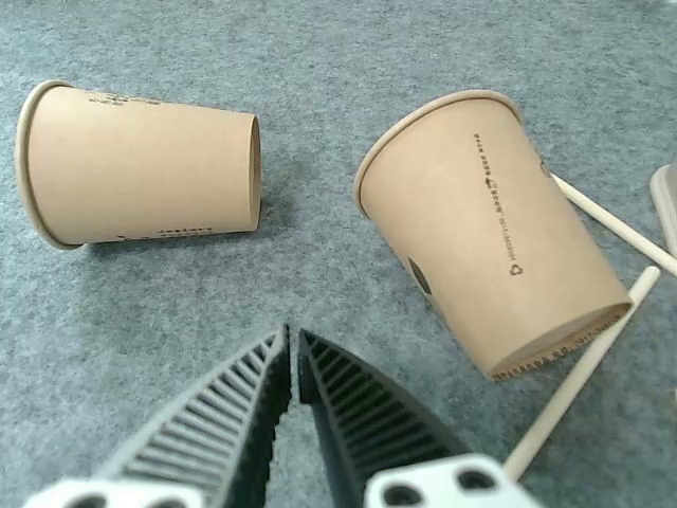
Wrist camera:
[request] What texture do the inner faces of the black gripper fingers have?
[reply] Ridges and grooves
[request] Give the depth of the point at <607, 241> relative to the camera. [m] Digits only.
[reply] 0.216
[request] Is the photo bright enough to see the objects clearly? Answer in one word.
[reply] Yes
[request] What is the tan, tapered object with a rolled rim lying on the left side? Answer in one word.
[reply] Cup
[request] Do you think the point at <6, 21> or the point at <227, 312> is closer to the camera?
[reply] point at <227, 312>
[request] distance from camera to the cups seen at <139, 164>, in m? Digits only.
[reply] 0.186
